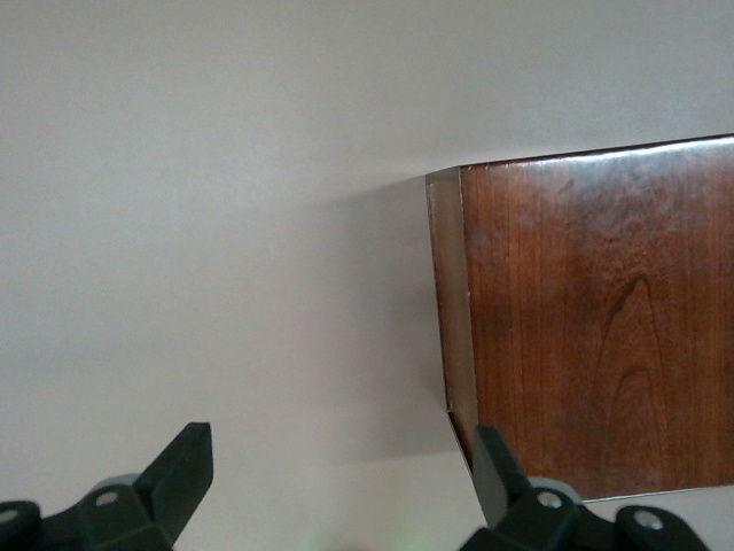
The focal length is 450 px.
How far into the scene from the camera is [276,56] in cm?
55.6

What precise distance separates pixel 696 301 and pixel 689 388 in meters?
0.086

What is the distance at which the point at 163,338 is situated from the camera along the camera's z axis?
0.625 m

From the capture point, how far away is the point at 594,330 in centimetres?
41.0

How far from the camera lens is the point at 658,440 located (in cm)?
43.3

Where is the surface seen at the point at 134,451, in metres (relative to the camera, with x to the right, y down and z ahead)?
(-0.352, 0.255, 0.658)

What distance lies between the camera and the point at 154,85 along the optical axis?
0.560 m

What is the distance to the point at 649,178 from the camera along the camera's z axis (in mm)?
385

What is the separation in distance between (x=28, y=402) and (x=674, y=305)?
826 millimetres

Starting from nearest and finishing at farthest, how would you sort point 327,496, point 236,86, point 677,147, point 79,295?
point 677,147 < point 236,86 < point 79,295 < point 327,496

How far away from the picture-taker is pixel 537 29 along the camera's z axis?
1.816 ft

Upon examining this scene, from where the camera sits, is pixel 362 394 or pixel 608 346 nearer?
pixel 608 346

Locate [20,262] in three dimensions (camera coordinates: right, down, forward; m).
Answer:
(-0.478, -0.025, 0.601)

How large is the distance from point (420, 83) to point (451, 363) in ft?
1.173

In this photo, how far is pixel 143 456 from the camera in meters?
0.659

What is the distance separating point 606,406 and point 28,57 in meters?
0.777

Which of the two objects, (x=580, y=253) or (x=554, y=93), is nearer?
(x=580, y=253)
